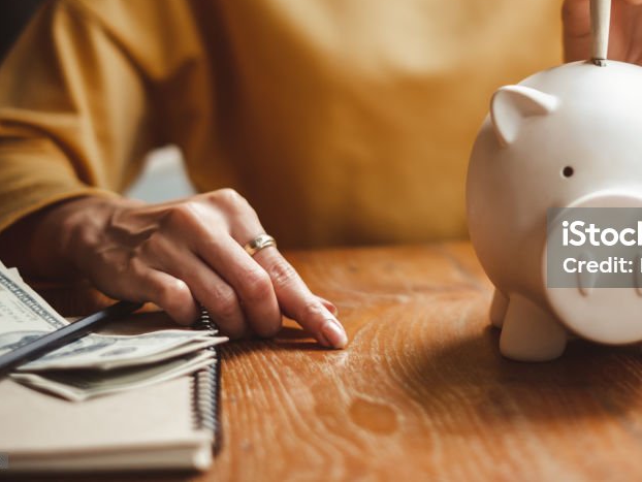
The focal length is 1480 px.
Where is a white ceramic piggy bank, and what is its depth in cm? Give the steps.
Pixel: (590, 169)
Edge pixels: (559, 355), (618, 63)
Size in pixels = √((618 − 559)² + (355 − 63)²) = 298 px
Real size ≈ 16.4 cm
Depth = focal length × real size / size in pixels = 1480 × 16.4 / 298 = 81.4 cm
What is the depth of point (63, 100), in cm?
120.7
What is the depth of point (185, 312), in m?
0.90
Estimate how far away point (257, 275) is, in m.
0.89
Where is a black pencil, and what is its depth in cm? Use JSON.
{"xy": [35, 348], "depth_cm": 82.7}
